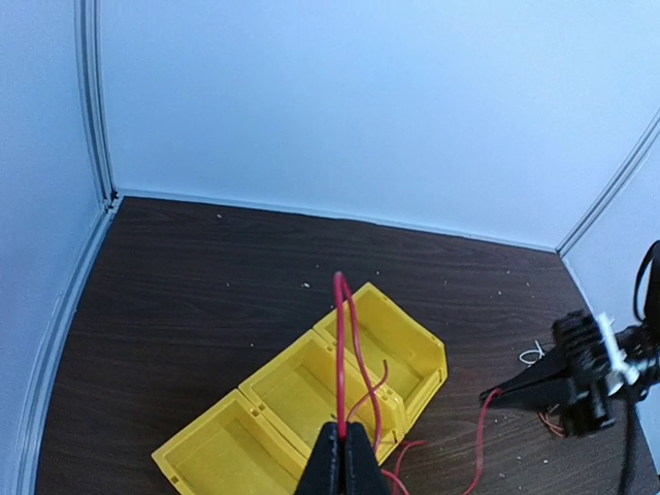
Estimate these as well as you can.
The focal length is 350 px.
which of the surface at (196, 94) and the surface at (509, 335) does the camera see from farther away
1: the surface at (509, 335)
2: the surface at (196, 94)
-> 1
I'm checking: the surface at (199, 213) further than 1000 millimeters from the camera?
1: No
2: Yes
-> 1
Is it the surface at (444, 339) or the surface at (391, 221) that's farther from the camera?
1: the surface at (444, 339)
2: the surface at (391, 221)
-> 2
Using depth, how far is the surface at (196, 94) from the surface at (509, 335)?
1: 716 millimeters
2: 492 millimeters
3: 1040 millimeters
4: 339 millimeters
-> 1
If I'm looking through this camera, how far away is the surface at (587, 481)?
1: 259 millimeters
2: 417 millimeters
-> 2
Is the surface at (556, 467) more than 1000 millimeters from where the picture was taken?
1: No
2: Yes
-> 1
